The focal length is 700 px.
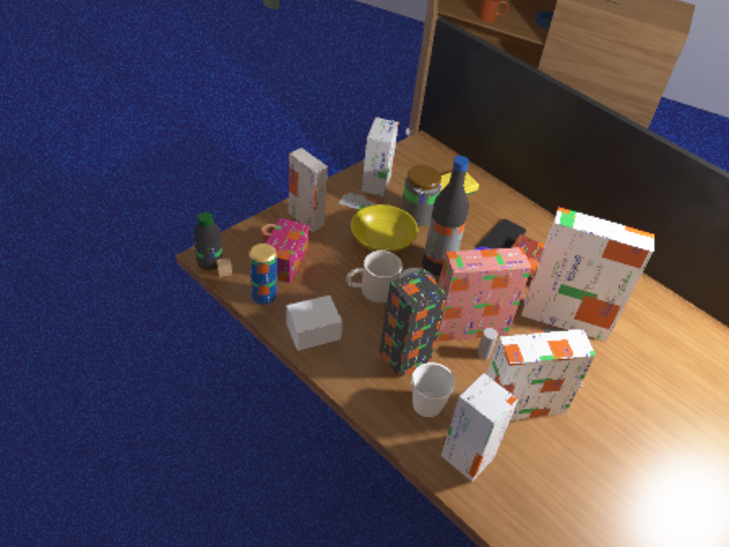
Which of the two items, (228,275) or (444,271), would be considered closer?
(444,271)

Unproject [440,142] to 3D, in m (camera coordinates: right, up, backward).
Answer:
(0.215, 0.373, -1.950)

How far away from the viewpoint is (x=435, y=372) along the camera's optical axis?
1.32m

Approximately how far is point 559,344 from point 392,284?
0.32m

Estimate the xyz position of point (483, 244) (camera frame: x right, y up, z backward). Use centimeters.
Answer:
(28.5, 7.0, -165.7)

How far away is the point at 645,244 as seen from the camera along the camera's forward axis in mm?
1297

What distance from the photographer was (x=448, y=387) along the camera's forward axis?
1.31m

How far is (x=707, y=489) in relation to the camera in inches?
49.37

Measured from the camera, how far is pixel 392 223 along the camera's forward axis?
1675 mm

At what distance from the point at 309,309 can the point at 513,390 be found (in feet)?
1.43

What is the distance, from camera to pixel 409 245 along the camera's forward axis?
164.3 cm

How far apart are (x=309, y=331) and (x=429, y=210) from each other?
1.530ft

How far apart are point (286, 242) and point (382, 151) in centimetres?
34.2

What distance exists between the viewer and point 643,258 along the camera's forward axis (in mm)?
1304

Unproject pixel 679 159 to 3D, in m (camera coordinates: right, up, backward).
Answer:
(0.675, 0.244, -1.438)

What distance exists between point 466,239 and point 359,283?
322 millimetres

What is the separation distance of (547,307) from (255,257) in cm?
62.2

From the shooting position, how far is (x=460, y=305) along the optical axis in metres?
1.38

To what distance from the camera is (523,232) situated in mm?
1698
